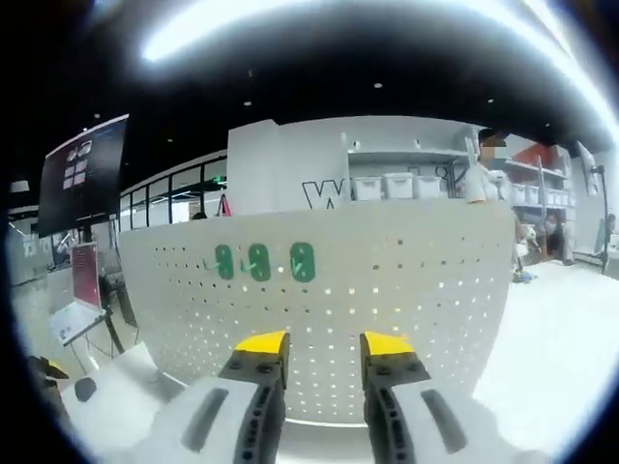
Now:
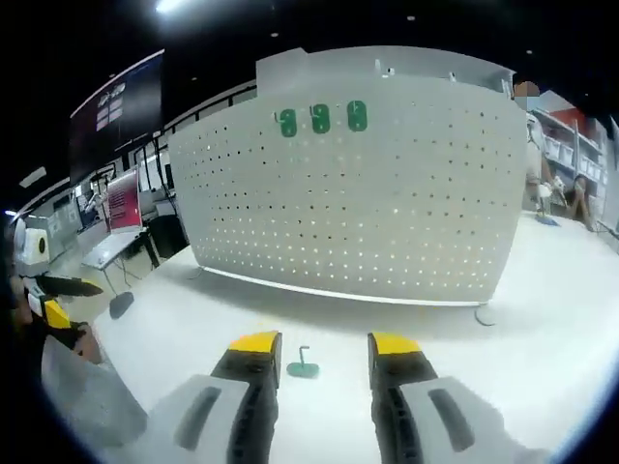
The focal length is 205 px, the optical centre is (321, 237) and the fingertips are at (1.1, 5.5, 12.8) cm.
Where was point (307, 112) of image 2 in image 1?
[244, 253]
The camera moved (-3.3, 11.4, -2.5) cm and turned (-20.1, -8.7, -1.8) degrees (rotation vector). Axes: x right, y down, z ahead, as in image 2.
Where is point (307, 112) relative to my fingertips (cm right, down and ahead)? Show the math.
In image 1: (244, 253)
Lens distortion: too large to triangulate
Estimated depth ~ 25.5 cm
Right of the camera ~ -2.1 cm
Down from the camera ~ -18.0 cm
From the fingertips = (right, down, depth) - fingertips = (-2.1, -18.0, 25.5) - (1.1, 5.5, 12.8) = (-3.2, -23.5, 12.7) cm
Would closing now pinch that exact spot? no
